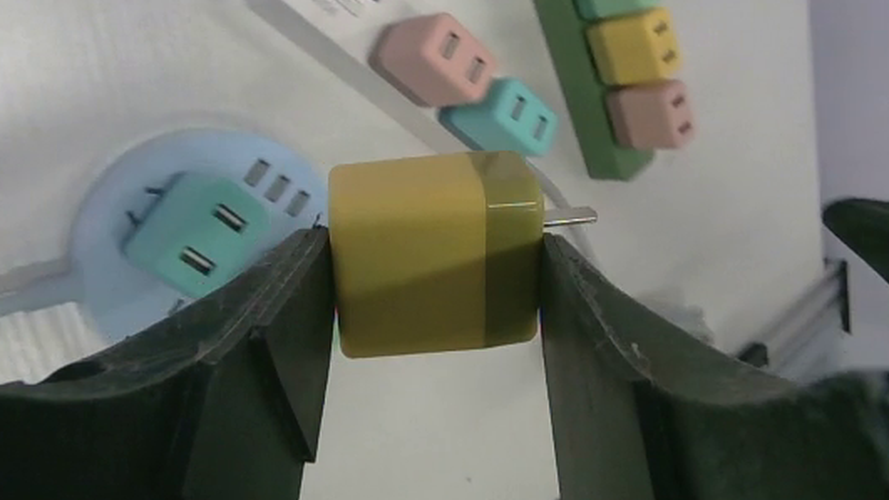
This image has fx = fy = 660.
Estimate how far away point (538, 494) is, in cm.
45.0
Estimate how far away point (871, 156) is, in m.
0.707
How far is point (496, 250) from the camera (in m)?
0.137
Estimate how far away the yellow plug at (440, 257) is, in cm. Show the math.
Real size ≈ 4.3 cm
Edge pixels: (431, 155), (449, 350)
Size in the image = √((449 − 431)² + (350 − 155)²) = 196 px
Distance = focal length × real size / size in the image = 660 × 4.3 / 196 = 14.5 cm
